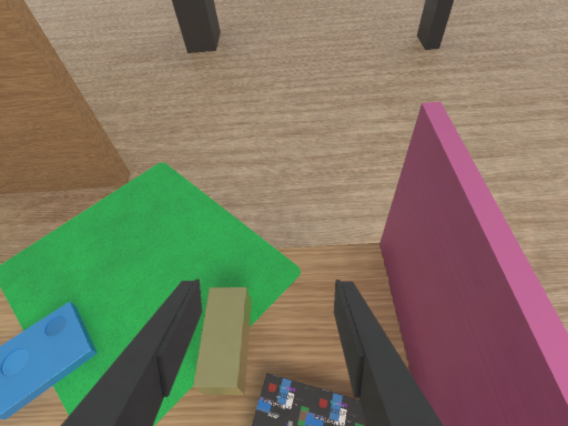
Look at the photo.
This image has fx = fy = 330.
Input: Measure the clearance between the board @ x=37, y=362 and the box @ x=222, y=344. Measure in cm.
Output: 16.2 cm
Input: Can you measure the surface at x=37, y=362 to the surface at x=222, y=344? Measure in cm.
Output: 26.3 cm
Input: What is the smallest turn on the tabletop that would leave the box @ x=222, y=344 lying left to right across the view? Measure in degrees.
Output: 89°
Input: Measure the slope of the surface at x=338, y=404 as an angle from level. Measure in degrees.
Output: 0°
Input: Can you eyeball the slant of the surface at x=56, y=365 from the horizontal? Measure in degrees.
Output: 1°
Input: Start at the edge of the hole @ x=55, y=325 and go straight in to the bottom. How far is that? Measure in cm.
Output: 0.4 cm
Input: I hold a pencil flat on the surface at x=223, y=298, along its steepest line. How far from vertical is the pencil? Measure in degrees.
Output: 90°
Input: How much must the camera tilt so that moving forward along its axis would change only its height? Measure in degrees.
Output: 38°
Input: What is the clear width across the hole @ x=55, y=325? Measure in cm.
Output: 3.0 cm
